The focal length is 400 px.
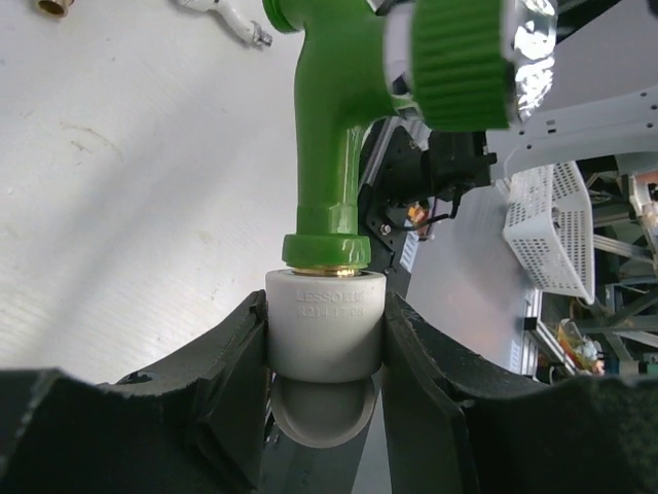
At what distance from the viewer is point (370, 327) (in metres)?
0.117

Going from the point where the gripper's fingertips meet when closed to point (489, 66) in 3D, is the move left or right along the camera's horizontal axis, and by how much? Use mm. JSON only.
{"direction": "right", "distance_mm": 40}

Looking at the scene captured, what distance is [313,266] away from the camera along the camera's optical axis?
0.391 ft

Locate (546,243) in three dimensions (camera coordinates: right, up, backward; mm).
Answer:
(415, 20, -773)

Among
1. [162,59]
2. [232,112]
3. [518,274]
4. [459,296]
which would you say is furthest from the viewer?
[518,274]

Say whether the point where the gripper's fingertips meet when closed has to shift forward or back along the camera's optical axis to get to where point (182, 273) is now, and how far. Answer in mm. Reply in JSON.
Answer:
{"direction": "forward", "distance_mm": 192}

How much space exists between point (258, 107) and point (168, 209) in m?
0.160

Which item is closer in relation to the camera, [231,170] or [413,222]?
[231,170]

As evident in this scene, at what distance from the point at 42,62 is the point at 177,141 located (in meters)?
0.107

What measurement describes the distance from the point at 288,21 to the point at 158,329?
0.873ft

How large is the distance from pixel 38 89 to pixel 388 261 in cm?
40.2

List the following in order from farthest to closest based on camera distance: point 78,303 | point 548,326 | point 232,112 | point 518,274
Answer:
point 548,326 > point 518,274 > point 232,112 > point 78,303

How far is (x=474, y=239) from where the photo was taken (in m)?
0.739

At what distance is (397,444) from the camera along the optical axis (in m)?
0.112

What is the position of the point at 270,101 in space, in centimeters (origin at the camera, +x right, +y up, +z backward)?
(-6.7, 16.8, -44.4)

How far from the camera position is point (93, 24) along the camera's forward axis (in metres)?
0.321

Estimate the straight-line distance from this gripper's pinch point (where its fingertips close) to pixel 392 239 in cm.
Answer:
40.9

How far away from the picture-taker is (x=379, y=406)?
482 millimetres

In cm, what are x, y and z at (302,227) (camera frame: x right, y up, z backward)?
(-0.9, 0.8, -12.5)

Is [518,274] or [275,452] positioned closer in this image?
[275,452]

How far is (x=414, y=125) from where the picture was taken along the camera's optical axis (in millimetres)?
648

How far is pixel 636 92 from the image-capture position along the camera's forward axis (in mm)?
400

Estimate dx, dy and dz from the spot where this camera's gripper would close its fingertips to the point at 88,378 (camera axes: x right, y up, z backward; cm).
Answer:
(-16.9, -7.0, -13.1)

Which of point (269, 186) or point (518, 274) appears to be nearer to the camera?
point (269, 186)

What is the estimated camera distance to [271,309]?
4.76 inches

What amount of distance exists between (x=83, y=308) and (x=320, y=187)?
0.245 meters
